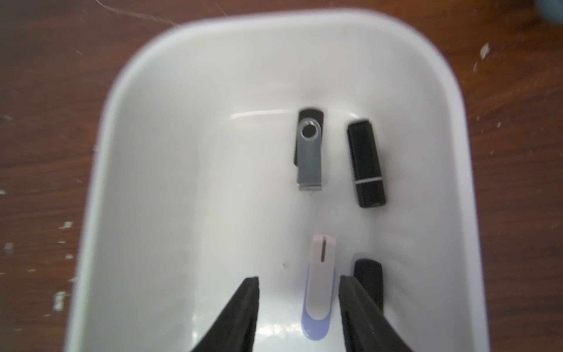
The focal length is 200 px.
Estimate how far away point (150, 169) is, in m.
0.117
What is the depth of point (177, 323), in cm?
13.5
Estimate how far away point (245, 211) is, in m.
0.151
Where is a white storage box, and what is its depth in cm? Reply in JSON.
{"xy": [200, 216], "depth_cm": 15.2}
